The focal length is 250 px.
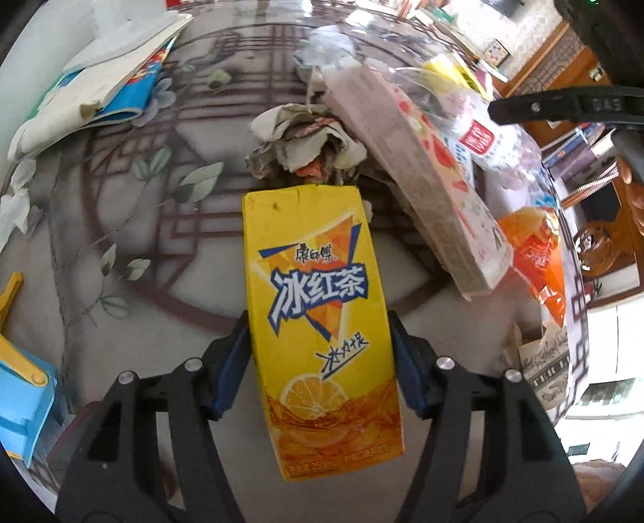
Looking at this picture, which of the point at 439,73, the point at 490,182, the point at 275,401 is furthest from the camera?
the point at 490,182

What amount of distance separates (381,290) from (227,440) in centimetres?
12.9

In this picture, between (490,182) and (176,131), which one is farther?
(490,182)

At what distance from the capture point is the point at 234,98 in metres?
0.189

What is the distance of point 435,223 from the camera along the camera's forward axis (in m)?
0.132

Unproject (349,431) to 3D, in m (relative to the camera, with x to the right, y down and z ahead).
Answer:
(0.012, 0.075, 0.083)

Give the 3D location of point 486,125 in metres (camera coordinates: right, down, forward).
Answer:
(0.161, -0.124, 0.178)

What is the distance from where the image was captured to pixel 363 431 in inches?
3.30

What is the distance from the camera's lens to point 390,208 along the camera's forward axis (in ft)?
0.599

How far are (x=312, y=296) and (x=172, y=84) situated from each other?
26.6 cm

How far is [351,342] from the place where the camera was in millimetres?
96

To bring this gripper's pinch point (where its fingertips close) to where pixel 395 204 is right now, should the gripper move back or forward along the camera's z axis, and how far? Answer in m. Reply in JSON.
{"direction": "forward", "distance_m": 0.054}

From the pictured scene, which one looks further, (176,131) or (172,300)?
(176,131)

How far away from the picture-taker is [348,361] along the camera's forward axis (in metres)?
0.093

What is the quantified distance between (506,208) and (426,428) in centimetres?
23.9

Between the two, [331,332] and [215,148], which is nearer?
[331,332]

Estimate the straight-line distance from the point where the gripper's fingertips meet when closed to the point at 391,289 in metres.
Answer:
0.059

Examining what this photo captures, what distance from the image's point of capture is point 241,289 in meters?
0.144

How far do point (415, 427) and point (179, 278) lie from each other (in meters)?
0.190

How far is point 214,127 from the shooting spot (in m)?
0.175

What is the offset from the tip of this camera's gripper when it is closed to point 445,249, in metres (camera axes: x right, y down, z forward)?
(0.076, -0.037, 0.006)

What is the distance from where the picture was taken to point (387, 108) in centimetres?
11.5

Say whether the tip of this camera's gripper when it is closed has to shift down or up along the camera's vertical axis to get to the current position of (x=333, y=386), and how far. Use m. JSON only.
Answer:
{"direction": "down", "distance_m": 0.019}

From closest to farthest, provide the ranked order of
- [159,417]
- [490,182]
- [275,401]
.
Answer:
[275,401] → [159,417] → [490,182]

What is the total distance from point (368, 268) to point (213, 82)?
9.40 inches

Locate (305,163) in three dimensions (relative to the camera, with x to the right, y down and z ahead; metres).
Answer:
(-0.008, -0.047, 0.126)
